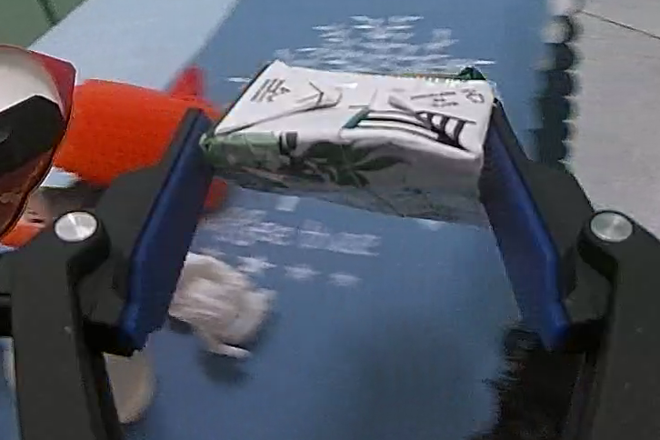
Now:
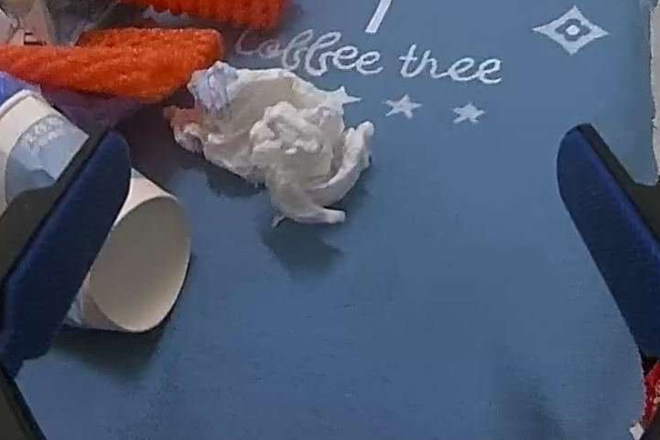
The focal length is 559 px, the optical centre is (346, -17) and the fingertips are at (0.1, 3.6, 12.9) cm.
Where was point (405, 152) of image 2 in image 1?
[301, 307]
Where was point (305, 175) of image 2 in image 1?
[214, 329]
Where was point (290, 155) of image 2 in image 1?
[202, 317]
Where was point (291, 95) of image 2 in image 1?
[209, 273]
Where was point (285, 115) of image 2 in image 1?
[201, 288]
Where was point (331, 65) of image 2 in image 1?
[254, 238]
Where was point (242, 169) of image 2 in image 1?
[183, 318]
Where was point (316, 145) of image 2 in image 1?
[225, 310]
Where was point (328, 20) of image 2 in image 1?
[256, 200]
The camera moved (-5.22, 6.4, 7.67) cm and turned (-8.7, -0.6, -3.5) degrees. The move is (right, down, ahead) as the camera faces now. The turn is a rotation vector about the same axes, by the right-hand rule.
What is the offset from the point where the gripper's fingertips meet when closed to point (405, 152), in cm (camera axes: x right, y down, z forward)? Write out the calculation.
In image 1: (301, 307)
Lens distortion: too large to triangulate
Depth by eye ≈ 20.4 cm
Right of the camera ≈ 2.2 cm
Down from the camera ≈ 6.4 cm
From the fingertips = (right, down, depth) − fingertips = (2.2, 6.4, 20.4) − (0.1, 3.6, 12.9) = (2.1, 2.8, 7.5) cm
If I closed now, would that point be between the fingertips? no
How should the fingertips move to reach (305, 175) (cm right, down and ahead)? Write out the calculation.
In image 1: (214, 329)
Lens distortion: too large to triangulate
Depth by eye ≈ 17.1 cm
Right of the camera ≈ -1.3 cm
Down from the camera ≈ 6.2 cm
From the fingertips = (right, down, depth) − fingertips = (-1.3, 6.2, 17.1) − (0.1, 3.6, 12.9) = (-1.4, 2.6, 4.2) cm
If I closed now, would that point be between the fingertips? no
